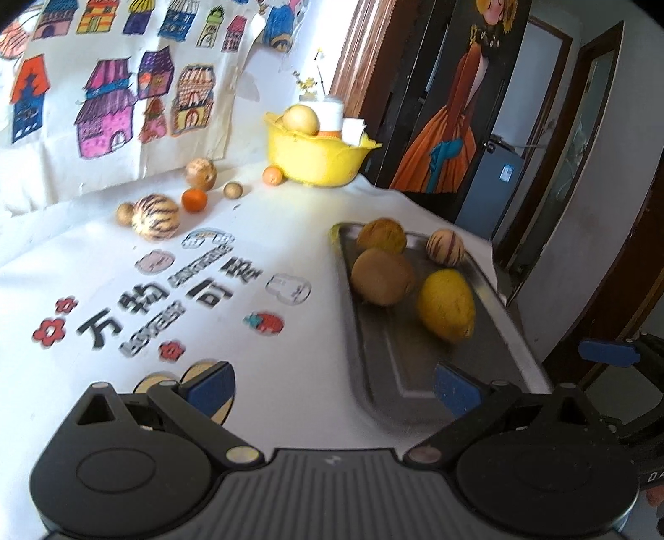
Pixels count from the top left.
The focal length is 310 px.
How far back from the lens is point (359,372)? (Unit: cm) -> ~20.9 cm
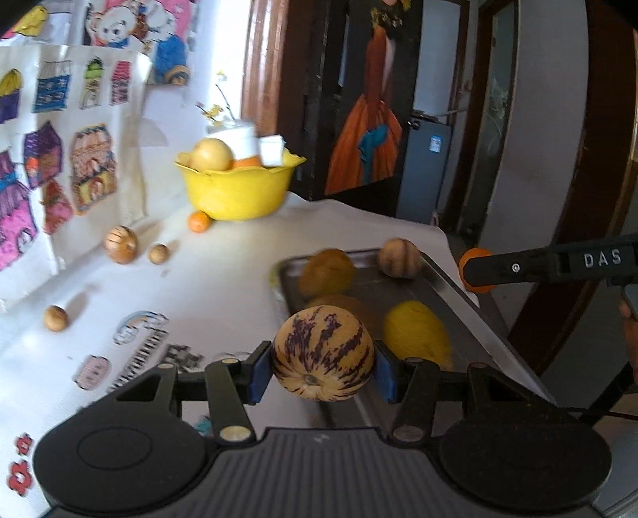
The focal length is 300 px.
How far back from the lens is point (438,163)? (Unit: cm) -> ~173.9 cm
